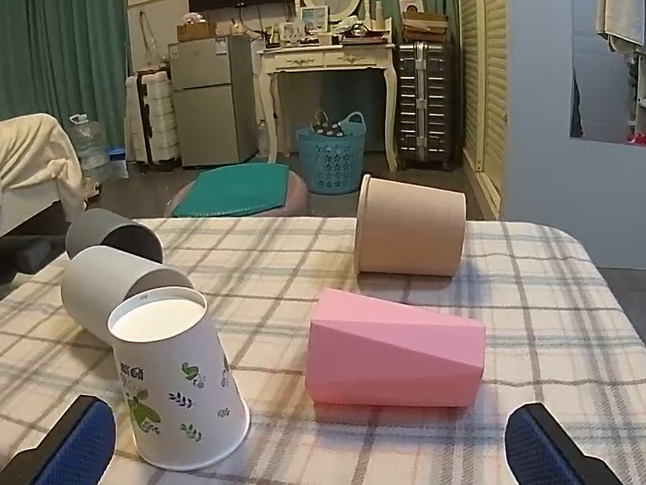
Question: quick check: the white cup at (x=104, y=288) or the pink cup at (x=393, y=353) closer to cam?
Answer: the pink cup

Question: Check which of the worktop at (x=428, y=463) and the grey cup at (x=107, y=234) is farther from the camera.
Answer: the grey cup

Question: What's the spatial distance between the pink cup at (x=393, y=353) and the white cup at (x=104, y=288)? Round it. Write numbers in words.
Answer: twenty centimetres

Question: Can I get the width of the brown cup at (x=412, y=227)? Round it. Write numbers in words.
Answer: nine centimetres

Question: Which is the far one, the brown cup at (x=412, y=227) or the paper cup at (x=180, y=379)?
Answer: the brown cup

